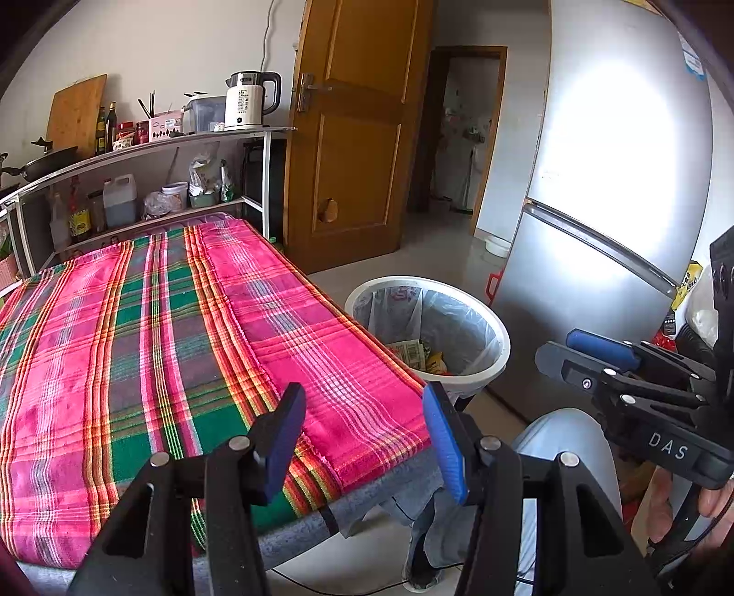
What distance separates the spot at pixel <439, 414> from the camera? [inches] Depth: 3.7 in.
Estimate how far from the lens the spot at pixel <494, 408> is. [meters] About 0.832 m.
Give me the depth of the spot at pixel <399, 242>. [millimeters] It's 1793 mm away.
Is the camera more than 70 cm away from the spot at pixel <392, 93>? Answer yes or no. Yes
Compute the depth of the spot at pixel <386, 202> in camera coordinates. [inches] Roughly 60.4 in.
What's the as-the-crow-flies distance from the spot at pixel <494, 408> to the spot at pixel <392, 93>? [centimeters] 151.4 cm
